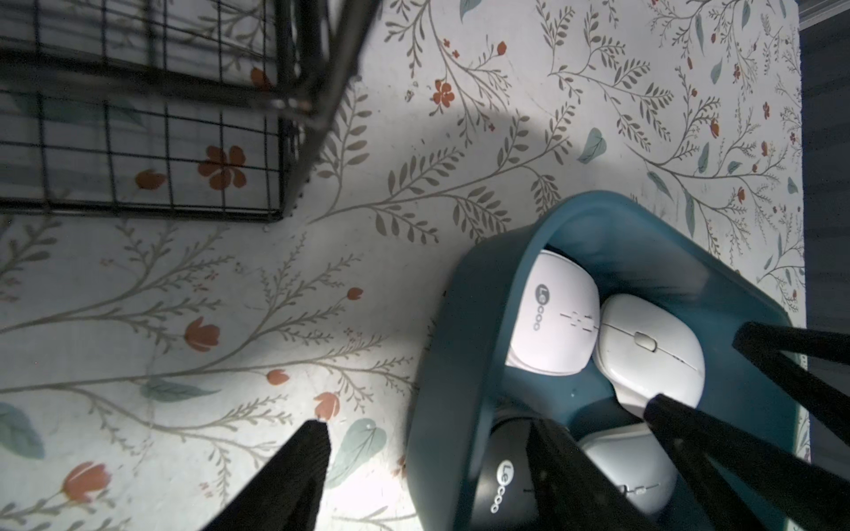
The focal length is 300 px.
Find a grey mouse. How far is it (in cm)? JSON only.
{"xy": [627, 452], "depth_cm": 16.8}
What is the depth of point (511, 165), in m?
0.17
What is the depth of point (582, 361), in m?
0.16
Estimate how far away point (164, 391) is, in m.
0.11
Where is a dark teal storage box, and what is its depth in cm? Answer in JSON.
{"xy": [639, 259], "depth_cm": 15.4}
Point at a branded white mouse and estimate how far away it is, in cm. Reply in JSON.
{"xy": [556, 328], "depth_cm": 15.0}
